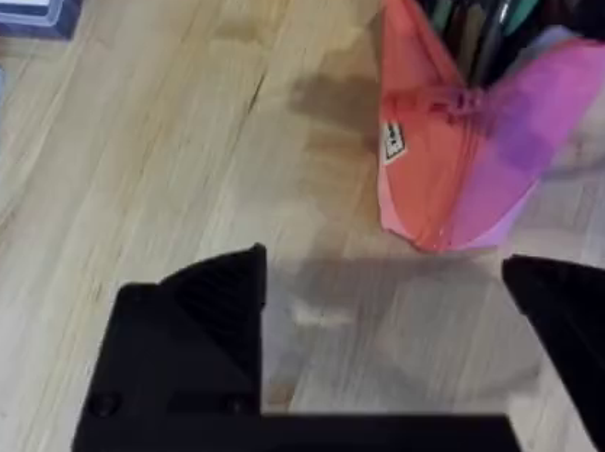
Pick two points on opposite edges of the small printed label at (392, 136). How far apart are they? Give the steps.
Actual span ≈ 2.0 cm
Edge pixels: (391, 122), (395, 157)
Span in the image = sqrt((395 - 391)^2 + (157 - 122)^2) = 35 px
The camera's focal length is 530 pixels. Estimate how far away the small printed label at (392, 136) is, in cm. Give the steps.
Distance from the camera = focal length * actual span / span in the image = 530 * 2.0 / 35 = 30.3 cm
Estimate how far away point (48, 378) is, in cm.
35.0
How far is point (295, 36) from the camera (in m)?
0.370
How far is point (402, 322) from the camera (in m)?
0.326
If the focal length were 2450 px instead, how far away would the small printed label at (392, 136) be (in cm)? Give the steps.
Distance from the camera = focal length * actual span / span in the image = 2450 * 2.0 / 35 = 140.0 cm
